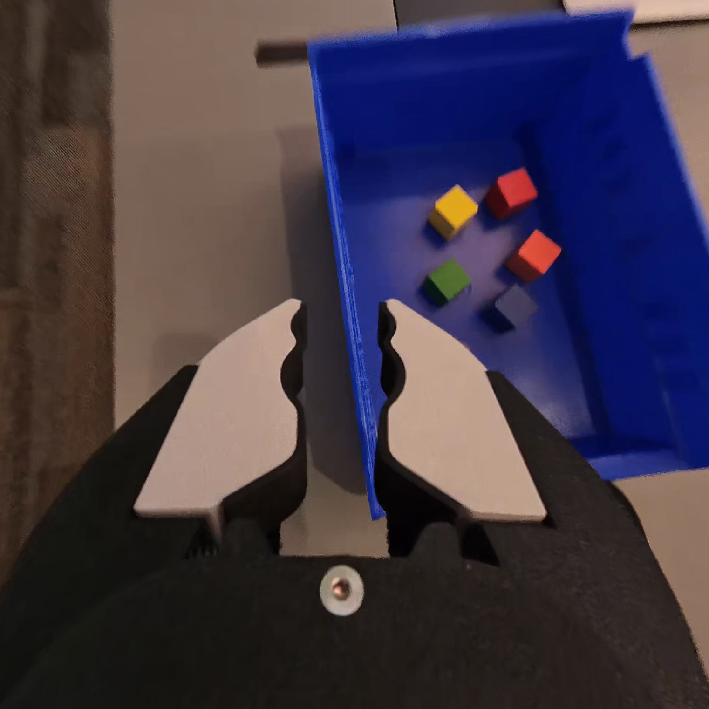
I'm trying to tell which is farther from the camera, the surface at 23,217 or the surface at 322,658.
The surface at 23,217 is more distant.
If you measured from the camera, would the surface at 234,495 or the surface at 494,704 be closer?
The surface at 494,704.
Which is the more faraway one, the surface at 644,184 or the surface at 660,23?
The surface at 660,23 is further.
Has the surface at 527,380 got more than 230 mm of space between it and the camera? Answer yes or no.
yes
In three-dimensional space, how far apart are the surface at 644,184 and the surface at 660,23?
Around 260 mm, point to point.
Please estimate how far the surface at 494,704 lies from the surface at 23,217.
The distance is about 1478 mm.
